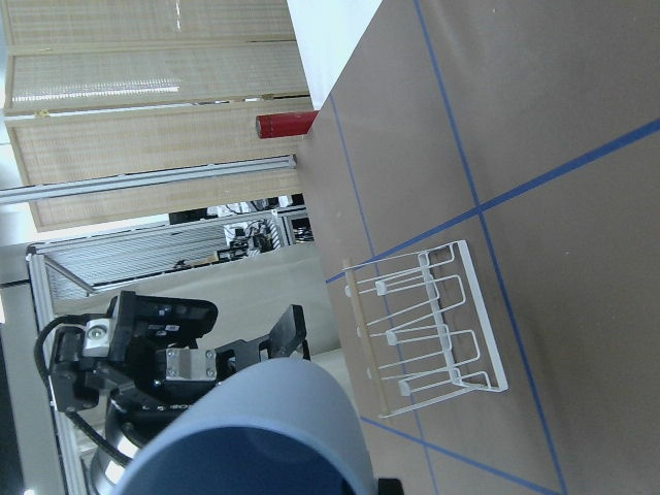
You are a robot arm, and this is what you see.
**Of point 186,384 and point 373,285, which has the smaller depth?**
point 186,384

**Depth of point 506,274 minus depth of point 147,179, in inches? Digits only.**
-26.7

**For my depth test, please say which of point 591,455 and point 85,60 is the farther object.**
point 85,60

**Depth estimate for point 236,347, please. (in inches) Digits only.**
12.4

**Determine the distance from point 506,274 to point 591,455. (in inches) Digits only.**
9.2

